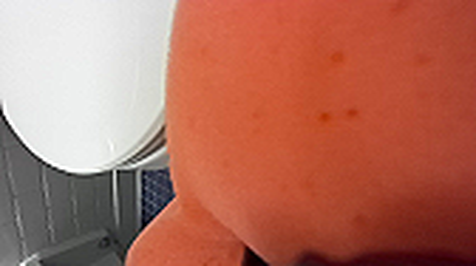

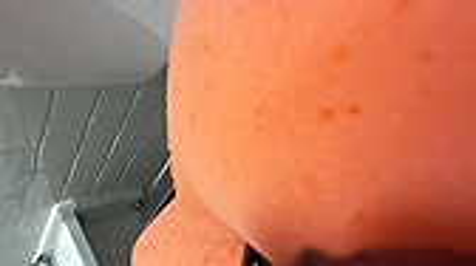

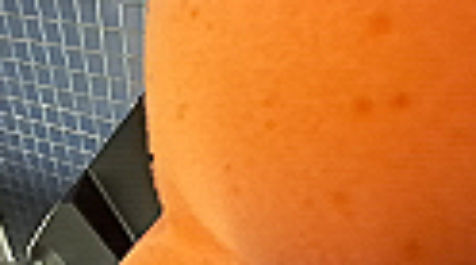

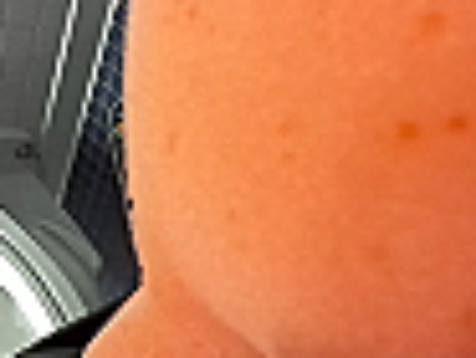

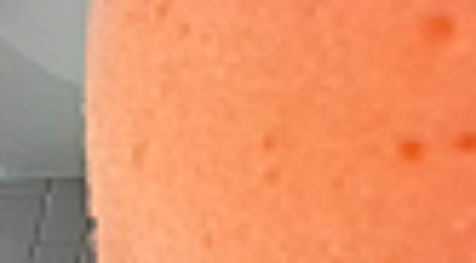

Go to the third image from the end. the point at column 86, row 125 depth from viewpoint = 80.1 cm
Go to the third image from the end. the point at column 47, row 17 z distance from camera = 70.0 cm
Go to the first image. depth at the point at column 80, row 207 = 92.2 cm
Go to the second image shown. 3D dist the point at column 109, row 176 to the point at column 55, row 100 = 33.9 cm
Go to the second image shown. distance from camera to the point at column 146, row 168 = 82.4 cm
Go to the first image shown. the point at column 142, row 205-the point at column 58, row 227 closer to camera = The point at column 58, row 227
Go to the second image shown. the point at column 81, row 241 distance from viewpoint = 69.1 cm
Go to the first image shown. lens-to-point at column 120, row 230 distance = 109.6 cm
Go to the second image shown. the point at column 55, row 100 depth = 46.5 cm
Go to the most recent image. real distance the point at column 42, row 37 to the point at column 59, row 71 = 3.8 cm
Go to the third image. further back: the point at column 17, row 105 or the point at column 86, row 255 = The point at column 17, row 105
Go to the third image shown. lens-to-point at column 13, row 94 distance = 84.6 cm
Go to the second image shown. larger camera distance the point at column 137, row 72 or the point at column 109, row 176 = The point at column 109, row 176
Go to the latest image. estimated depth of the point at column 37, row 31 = 50.7 cm
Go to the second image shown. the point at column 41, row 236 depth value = 75.8 cm
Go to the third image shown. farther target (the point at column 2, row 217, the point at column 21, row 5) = The point at column 2, row 217
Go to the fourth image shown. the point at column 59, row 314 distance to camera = 88.0 cm
